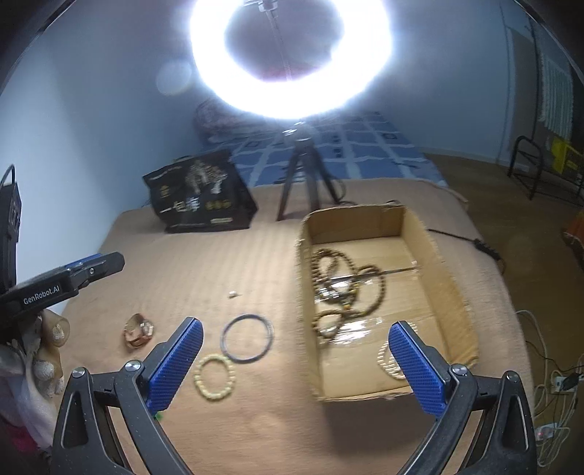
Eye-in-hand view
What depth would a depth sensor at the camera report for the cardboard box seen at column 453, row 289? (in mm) Its depth is about 212 millimeters.
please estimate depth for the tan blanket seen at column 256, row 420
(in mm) Maybe 198 millimeters.
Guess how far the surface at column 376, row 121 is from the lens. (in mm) I'd estimate 974 millimeters.
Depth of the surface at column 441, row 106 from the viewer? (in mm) About 1096 millimeters.
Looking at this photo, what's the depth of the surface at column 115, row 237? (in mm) Close to 528 millimeters.
